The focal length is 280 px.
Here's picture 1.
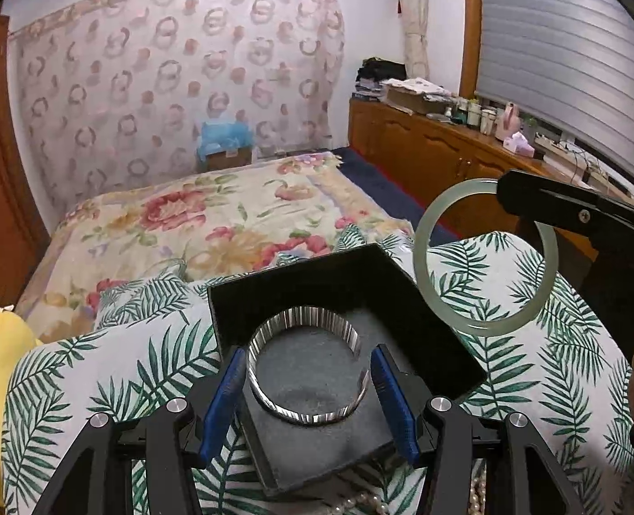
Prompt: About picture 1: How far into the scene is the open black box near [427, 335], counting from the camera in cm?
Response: The distance from the camera to the open black box near [427, 335] is 16.7 cm.

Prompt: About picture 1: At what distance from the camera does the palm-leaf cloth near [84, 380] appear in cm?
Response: The range from the camera to the palm-leaf cloth near [84, 380] is 15.2 cm.

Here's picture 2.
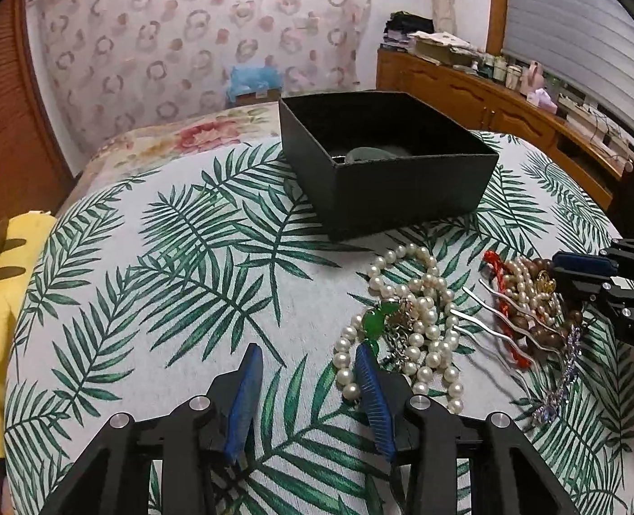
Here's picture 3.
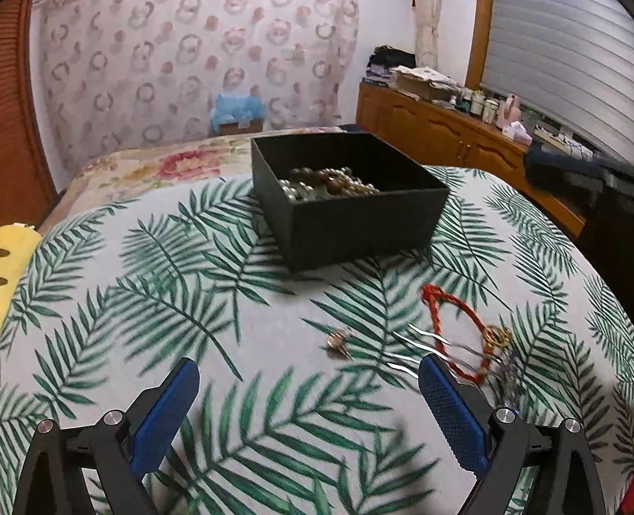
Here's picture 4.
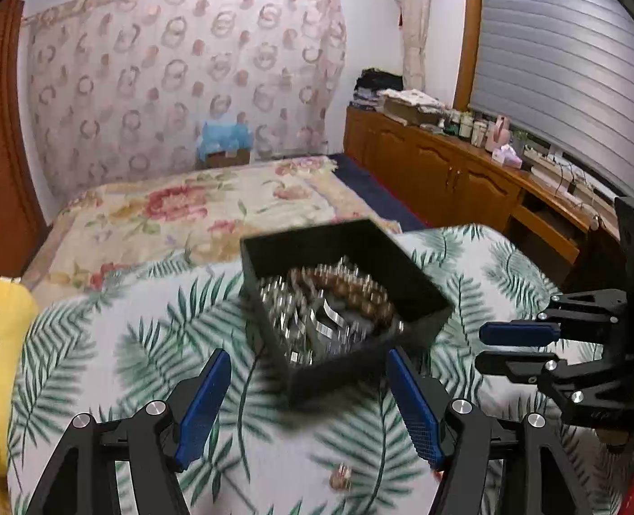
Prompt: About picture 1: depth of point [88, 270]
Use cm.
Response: Point [88, 270] lies at roughly 63.5 cm from the camera.

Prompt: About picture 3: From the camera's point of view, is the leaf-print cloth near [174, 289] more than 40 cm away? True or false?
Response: False.

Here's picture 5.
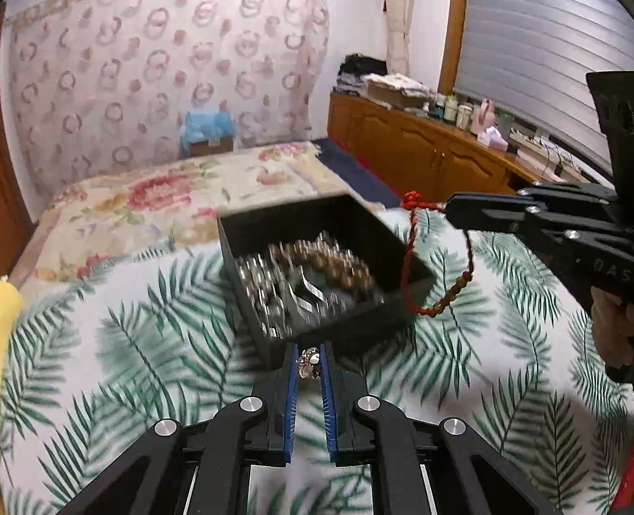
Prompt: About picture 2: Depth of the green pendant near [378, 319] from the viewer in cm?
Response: Seen from the camera, the green pendant near [378, 319] lies at a depth of 13.0 cm.

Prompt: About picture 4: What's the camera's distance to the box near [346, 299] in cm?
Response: The z-distance from the camera to the box near [346, 299] is 22.1 cm.

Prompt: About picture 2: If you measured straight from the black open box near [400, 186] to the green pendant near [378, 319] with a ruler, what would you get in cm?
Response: The distance separating the black open box near [400, 186] and the green pendant near [378, 319] is roughly 7.7 cm.

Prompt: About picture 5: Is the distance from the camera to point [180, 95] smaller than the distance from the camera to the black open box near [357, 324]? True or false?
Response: False.

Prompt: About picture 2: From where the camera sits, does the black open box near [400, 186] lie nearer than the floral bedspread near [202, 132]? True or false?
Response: True.

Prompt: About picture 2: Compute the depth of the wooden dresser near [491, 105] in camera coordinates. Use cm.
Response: The wooden dresser near [491, 105] appears at a camera distance of 107.6 cm.

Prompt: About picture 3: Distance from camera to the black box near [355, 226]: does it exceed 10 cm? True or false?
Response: True.

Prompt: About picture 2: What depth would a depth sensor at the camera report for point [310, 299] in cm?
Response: Seen from the camera, point [310, 299] lies at a depth of 14.7 cm.

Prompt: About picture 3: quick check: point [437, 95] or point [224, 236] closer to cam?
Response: Of point [437, 95] and point [224, 236], the one in front from the camera's view is point [224, 236].

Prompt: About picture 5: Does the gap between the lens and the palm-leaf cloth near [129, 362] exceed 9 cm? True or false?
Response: True.

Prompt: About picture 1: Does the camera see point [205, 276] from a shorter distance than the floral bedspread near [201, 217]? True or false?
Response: True.

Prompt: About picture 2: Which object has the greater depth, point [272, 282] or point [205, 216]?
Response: Seen from the camera, of point [272, 282] and point [205, 216] the further one is point [205, 216].

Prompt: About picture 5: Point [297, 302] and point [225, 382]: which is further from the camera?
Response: Looking at point [297, 302] and point [225, 382], the one further back is point [297, 302].

